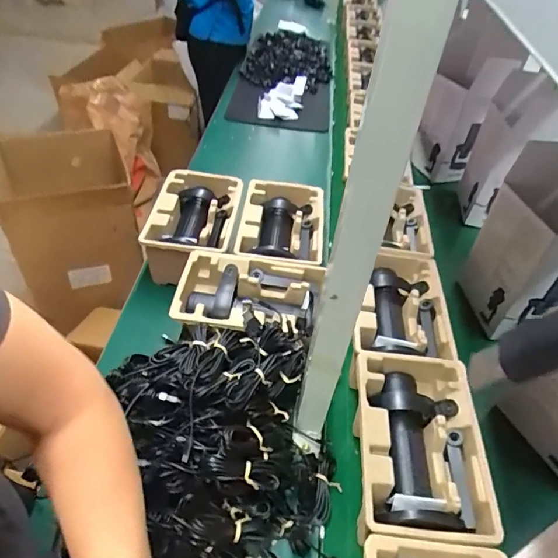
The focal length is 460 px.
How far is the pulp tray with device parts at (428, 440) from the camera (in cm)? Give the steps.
Edges: (428, 358), (428, 540)
Actual size ≈ 22.4 cm
Size in pixels = 540 − 358 = 182 px
Depth = focal length × actual size ÷ size in pixels = 460 × 22.4 ÷ 182 = 56.6 cm
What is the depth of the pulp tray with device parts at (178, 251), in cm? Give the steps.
Edges: (175, 169), (175, 284)
Actual size ≈ 20.9 cm
Size in pixels = 284 − 169 = 115 px
Depth = focal length × actual size ÷ size in pixels = 460 × 20.9 ÷ 115 = 83.6 cm
